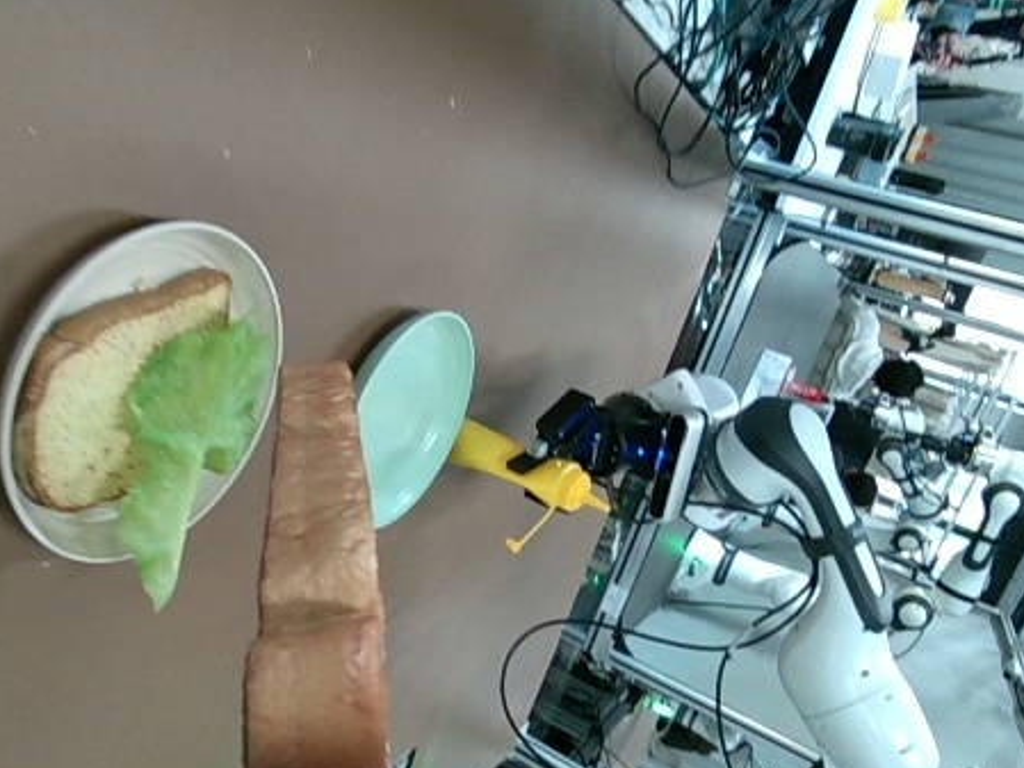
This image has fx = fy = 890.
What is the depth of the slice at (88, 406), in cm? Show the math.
Actual size ≈ 12.6 cm
Edges: (35, 497), (160, 285)
Size in the image = √((160 - 35)² + (497 - 285)²) = 246 px
Distance = focal length × actual size / size in the image = 890 × 12.6 / 246 = 45.6 cm
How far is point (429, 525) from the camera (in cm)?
95.1
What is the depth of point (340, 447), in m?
0.178
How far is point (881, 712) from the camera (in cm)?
103.0
